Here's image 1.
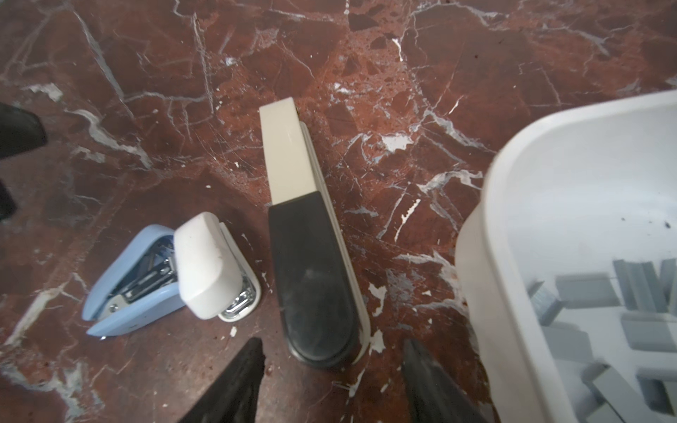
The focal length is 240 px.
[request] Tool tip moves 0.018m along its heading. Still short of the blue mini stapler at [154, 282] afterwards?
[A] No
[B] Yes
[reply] B
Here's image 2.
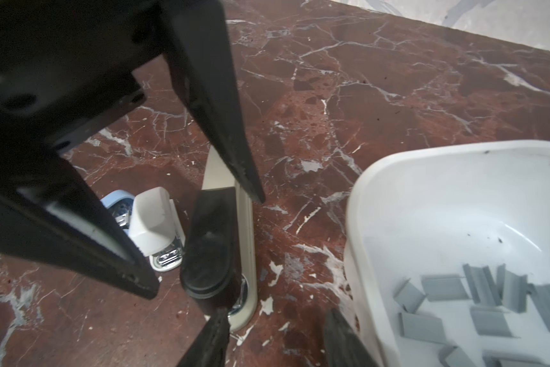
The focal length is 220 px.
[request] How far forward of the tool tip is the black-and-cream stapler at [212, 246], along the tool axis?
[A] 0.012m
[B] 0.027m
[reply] B
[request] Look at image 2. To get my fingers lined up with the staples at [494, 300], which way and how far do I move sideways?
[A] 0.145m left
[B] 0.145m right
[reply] B
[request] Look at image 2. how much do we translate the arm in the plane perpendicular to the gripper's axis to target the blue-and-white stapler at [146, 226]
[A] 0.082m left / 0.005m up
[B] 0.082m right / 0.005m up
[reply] A
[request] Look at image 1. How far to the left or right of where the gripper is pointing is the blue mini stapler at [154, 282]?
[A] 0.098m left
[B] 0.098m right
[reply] A
